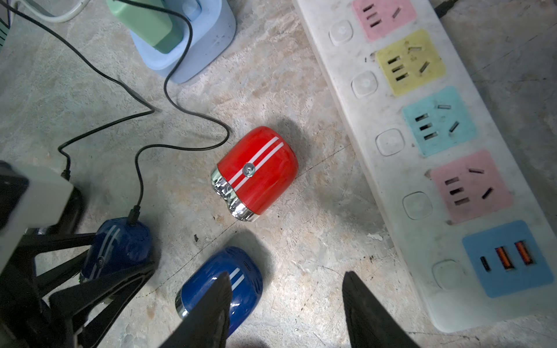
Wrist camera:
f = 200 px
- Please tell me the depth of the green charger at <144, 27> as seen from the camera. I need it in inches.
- 6.0 inches
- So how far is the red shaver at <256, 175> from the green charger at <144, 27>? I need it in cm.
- 14.0 centimeters
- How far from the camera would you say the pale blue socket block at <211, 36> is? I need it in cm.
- 17.8 centimeters
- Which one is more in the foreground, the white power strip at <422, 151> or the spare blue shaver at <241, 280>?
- the white power strip
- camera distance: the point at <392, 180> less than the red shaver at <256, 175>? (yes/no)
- yes
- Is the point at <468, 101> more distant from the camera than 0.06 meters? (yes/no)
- yes
